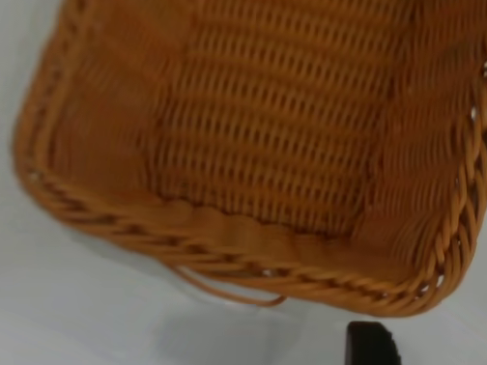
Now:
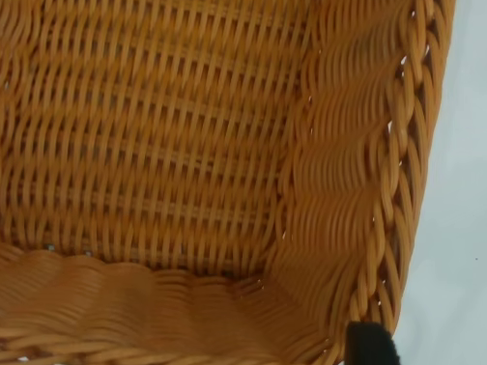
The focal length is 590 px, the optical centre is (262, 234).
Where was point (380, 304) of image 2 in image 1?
[460, 243]
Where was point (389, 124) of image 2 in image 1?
[473, 110]
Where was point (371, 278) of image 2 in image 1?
[454, 222]
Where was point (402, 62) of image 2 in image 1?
[485, 65]
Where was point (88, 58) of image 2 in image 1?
[228, 56]
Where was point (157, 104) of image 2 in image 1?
[279, 94]
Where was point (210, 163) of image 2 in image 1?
[315, 144]
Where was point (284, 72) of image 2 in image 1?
[381, 78]
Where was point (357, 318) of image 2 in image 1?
[441, 251]
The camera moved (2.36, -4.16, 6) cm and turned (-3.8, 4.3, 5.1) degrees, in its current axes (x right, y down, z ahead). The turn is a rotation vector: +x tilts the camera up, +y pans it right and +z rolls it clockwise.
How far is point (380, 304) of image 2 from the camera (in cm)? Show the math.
Match in image 1: (460, 243)
Lens distortion: small
With the camera's turn undone = (460, 243) rotated by (3.8, -4.3, -5.1) degrees = (411, 189)
Disparity in y = 189 - 304 = -115 px
Pixels from centre = 189 - 234 = -45 px
Depth = (focal length · move down - pixels from centre · move ahead) / disparity = (590 · (-4.16) - (-45) · 6) / (-115) = (-2454.4 - (-270)) / (-115) = -2184.4 / (-115) = 19.0 cm
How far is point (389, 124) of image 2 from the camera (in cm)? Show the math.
Match in image 1: (473, 110)
Lens distortion: small
With the camera's turn undone = (473, 110) rotated by (3.8, -4.3, -5.1) degrees = (414, 56)
Disparity in y = 56 - 124 = -68 px
Pixels from centre = 56 - 234 = -178 px
Depth = (focal length · move down - pixels from centre · move ahead) / disparity = (590 · (-4.16) - (-178) · 6) / (-68) = (-2454.4 - (-1068)) / (-68) = -1386.4 / (-68) = 20.4 cm
